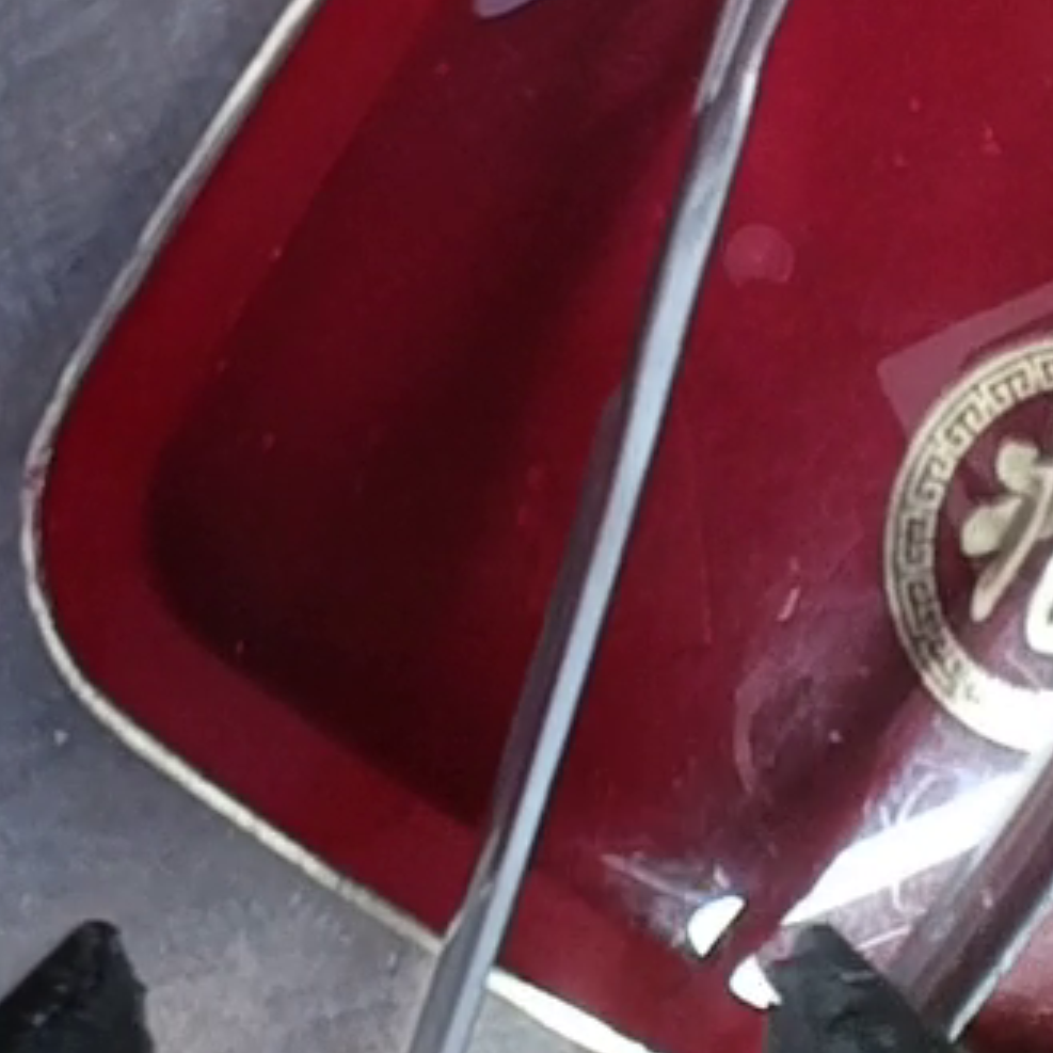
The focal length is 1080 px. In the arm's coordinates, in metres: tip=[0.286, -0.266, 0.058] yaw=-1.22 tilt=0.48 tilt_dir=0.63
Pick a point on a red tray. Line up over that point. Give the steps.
Red tray: pixel (417, 334)
Going straight down, the gripper lands at: (499, 848)
Offset right in the image ≈ -0.011 m
Offset up in the image ≈ 0.067 m
Image right, in the arm's axes = (cos(yaw), sin(yaw)) = (cos(-1.22), sin(-1.22)) = (0.344, -0.939)
Image up, in the arm's axes = (-sin(yaw), cos(yaw)) = (0.939, 0.344)
Move = offset right * image right + offset up * image up = -0.011 * (0.344, -0.939) + 0.067 * (0.939, 0.344) = (0.059, 0.033) m
Target = tip + move = (0.286, -0.266) + (0.059, 0.033) = (0.345, -0.233) m
Distance to move = sqrt(0.059^2 + 0.033^2) = 0.068 m
Lined up before the move (within 0.02 m)? 0.068 >= 0.02, so no
